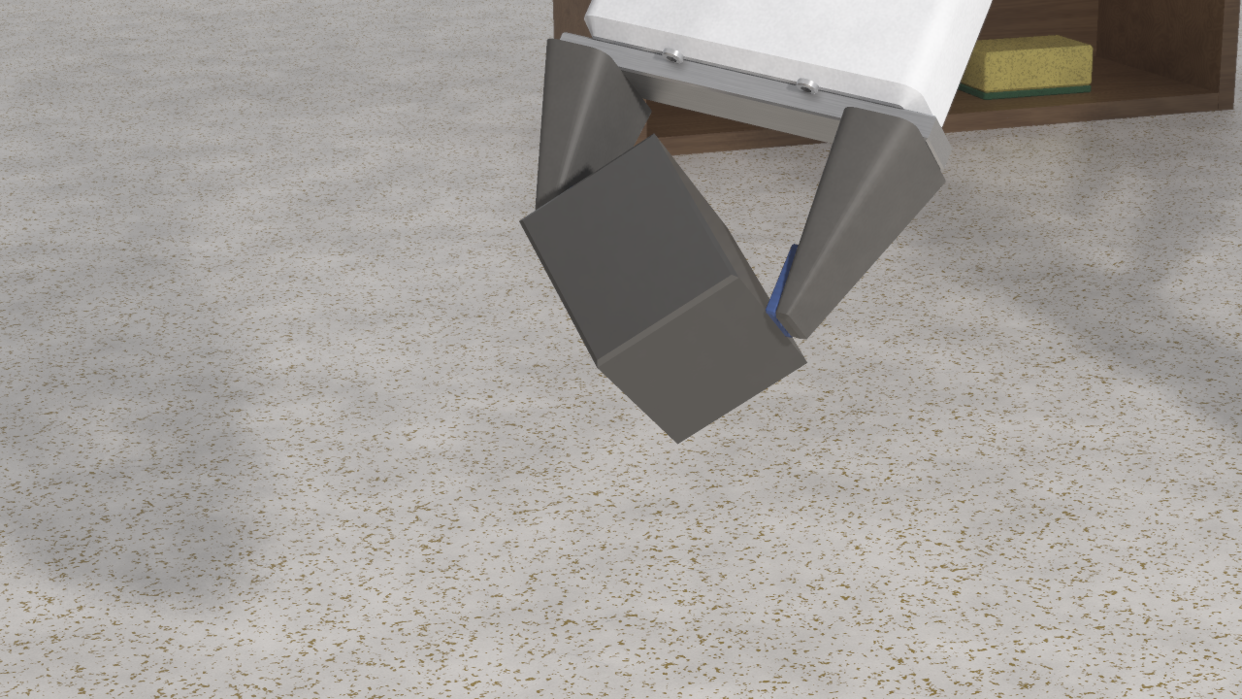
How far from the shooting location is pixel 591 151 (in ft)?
1.62

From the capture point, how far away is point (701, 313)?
1.481 ft

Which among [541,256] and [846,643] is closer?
[541,256]

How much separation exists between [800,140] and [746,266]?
1.23 m

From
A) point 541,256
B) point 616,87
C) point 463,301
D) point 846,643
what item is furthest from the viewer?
point 463,301

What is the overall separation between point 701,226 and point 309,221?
106.5cm

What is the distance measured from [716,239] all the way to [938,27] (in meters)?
0.07

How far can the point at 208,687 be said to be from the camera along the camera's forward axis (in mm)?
792

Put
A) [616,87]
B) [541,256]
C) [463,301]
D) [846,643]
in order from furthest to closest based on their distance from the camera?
[463,301], [846,643], [616,87], [541,256]

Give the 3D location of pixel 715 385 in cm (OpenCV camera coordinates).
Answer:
(2.1, 0.8, 48.0)

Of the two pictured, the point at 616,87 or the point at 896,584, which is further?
the point at 896,584

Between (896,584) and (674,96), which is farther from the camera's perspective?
(896,584)

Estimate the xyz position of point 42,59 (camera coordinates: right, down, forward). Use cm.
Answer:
(-58.2, -29.1, 218.4)

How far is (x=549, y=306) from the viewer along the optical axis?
127.5 cm

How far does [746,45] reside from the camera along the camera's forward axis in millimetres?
481

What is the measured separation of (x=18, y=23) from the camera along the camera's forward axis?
7.973 ft

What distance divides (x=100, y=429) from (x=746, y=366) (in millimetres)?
661

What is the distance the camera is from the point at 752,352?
47.5 centimetres

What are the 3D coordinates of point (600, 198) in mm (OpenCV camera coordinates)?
(-4, -32, 464)

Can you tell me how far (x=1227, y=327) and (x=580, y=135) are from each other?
799 mm

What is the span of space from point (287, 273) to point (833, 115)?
92.2 cm

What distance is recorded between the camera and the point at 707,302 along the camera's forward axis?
0.45 m

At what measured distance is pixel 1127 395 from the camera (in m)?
1.10
